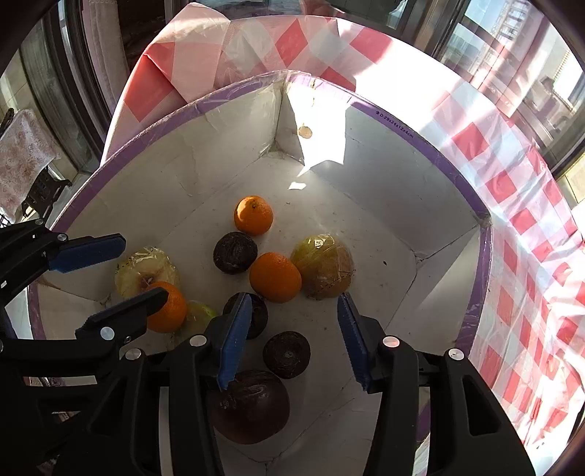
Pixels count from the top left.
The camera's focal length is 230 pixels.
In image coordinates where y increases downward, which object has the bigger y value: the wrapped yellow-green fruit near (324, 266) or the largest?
the largest
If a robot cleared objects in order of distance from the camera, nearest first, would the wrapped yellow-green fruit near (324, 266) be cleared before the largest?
no
